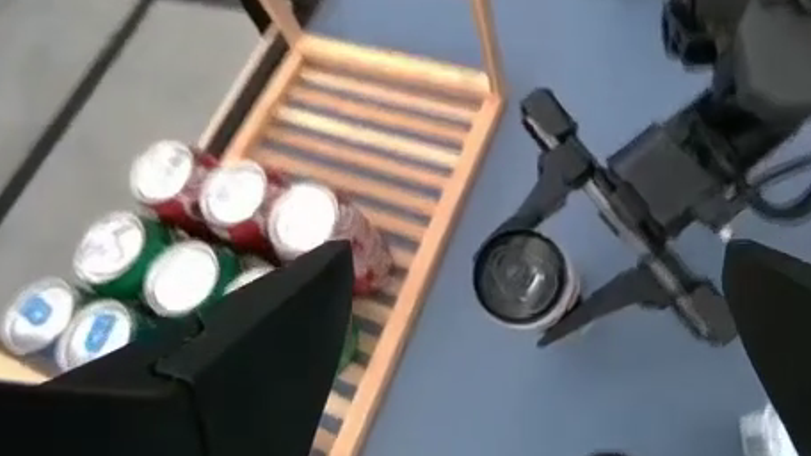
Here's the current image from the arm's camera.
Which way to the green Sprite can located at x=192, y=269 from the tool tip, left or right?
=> left
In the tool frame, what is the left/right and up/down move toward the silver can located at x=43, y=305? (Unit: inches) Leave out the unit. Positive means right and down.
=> [-12.7, 6.8]
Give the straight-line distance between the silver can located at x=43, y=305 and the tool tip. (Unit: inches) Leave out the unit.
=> 17.3
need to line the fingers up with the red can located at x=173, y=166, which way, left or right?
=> left
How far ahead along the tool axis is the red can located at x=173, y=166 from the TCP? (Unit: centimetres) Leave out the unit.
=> 33.3
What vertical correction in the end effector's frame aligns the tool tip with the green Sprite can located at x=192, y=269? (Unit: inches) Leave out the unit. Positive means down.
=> 6.0
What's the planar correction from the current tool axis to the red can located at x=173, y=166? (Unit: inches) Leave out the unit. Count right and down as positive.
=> [-10.3, 4.0]
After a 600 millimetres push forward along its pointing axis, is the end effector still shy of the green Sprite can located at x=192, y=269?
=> no
